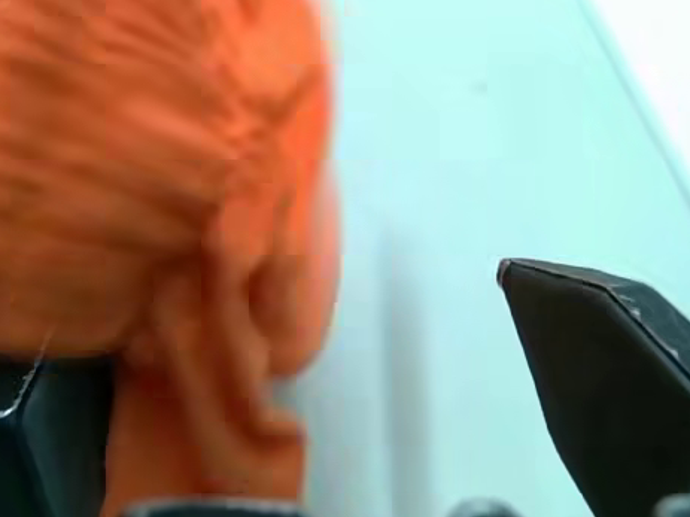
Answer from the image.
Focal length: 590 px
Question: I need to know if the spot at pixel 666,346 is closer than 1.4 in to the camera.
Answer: No

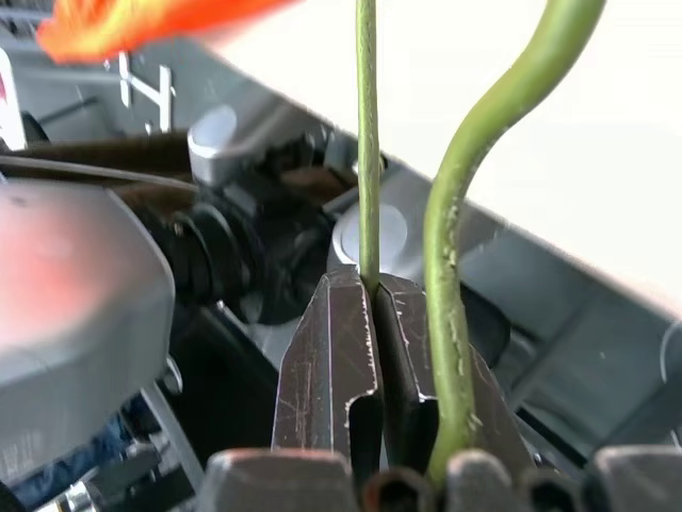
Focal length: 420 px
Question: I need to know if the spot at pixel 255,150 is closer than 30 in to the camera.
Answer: Yes

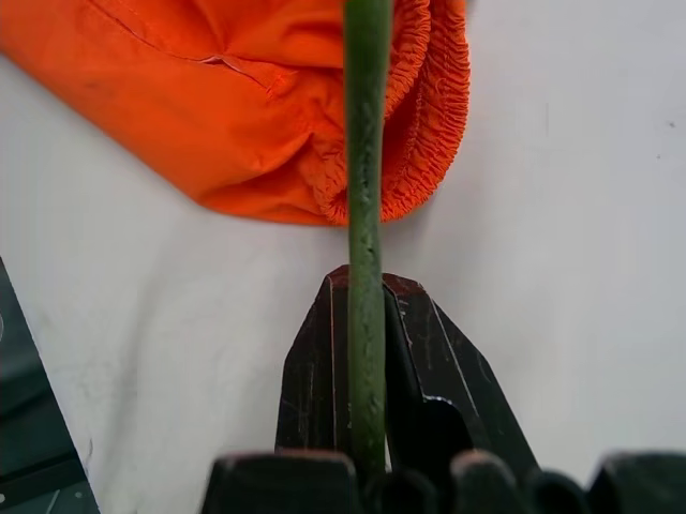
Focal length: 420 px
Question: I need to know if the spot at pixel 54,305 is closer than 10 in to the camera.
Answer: Yes

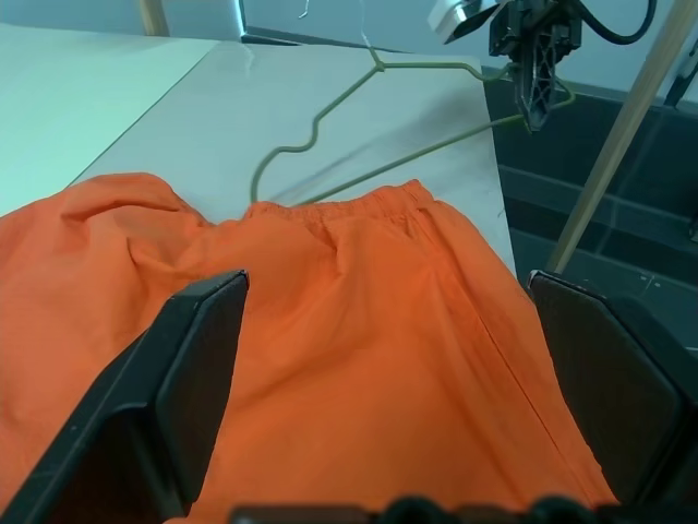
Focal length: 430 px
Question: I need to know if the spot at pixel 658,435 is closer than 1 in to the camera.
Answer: No

